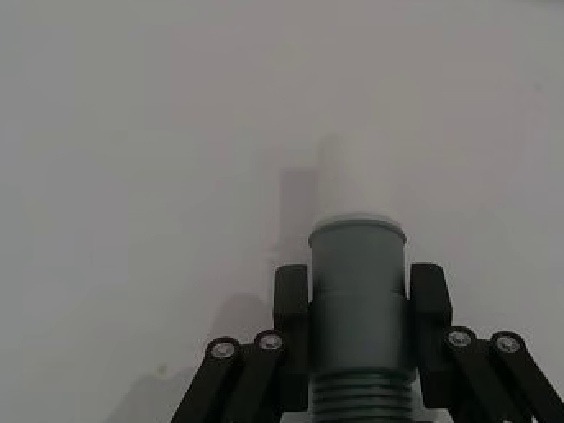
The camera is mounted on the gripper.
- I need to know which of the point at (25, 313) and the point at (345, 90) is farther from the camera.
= point at (345, 90)
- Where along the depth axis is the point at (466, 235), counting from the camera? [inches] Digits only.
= 7.2
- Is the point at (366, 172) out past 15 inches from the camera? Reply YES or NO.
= NO
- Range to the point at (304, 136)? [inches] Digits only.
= 8.4
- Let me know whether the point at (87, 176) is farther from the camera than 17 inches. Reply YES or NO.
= NO
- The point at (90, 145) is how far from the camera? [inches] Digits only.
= 8.5
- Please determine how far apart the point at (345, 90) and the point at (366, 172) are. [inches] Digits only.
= 2.0
